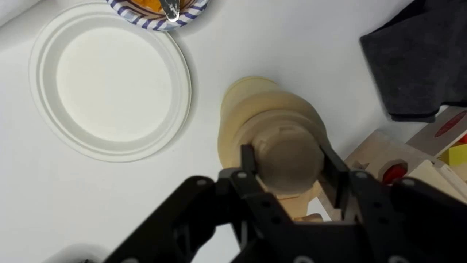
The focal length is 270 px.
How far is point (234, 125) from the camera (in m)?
0.193
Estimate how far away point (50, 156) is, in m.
0.421
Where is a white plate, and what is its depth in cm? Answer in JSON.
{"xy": [112, 84], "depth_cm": 38.8}
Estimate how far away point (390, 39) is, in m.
0.353
